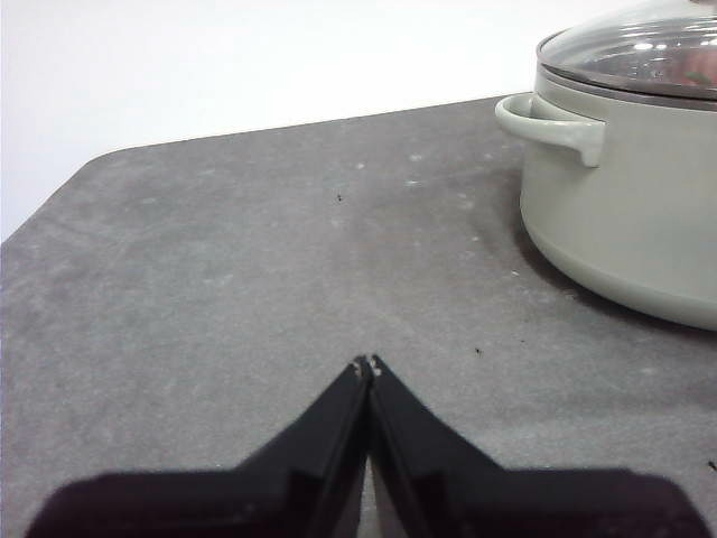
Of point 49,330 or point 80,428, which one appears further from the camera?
point 49,330

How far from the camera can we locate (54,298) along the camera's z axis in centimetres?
41.4

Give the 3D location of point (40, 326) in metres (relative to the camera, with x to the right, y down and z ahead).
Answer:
(-0.243, 0.043, 0.382)

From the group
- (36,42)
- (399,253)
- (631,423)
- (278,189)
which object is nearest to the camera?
(631,423)

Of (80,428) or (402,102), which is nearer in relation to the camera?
(80,428)

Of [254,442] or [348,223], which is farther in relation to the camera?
[348,223]

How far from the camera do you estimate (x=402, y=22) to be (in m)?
0.717

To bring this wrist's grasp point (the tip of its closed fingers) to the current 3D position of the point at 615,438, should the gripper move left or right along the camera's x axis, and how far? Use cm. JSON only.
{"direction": "right", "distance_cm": 11.9}

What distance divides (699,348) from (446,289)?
154mm

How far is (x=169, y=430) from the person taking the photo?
28.2cm

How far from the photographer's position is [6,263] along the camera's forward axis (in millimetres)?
478

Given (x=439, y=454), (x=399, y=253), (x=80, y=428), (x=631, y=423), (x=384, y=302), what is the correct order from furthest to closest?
1. (x=399, y=253)
2. (x=384, y=302)
3. (x=80, y=428)
4. (x=631, y=423)
5. (x=439, y=454)

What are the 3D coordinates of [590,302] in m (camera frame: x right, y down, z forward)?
(0.146, 0.021, 0.332)

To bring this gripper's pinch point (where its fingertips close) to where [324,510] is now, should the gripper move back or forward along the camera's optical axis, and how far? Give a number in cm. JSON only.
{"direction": "back", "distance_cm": 5.8}

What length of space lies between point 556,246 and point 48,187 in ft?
2.448

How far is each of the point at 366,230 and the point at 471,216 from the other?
0.094 meters

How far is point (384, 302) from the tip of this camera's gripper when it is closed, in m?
0.228

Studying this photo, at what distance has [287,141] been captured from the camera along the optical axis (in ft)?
2.313

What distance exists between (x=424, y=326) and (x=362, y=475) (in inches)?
8.55

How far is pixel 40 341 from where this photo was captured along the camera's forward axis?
1.203 feet

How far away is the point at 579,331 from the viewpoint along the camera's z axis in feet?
1.020

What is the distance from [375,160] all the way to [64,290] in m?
0.348

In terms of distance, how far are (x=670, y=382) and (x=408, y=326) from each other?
0.489 ft

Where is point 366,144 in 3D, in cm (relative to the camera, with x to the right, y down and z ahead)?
(0.0, -16.3, 65.7)

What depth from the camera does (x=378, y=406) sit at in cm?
10.2

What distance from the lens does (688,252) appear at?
0.838 ft

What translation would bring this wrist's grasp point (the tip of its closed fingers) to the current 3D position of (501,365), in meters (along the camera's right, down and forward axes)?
(0.078, 0.029, 0.161)
